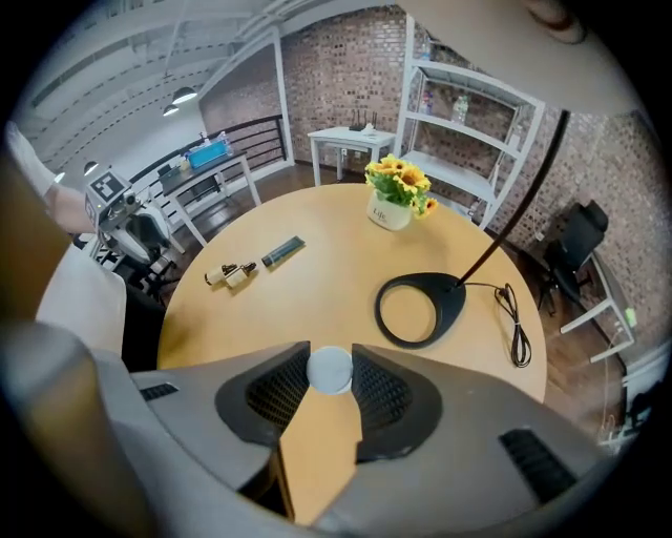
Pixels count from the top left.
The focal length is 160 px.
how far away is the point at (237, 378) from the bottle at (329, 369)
about 6.2cm
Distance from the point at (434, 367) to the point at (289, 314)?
about 26.7cm
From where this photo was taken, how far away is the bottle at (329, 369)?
about 9.6cm
